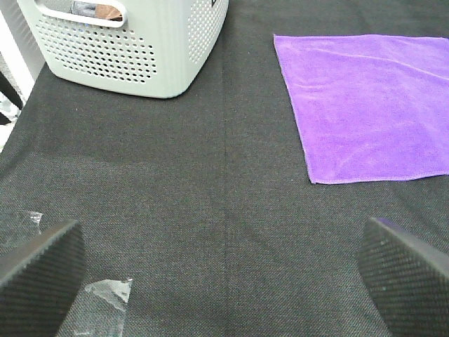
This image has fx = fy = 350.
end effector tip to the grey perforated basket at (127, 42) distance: 0.398 meters
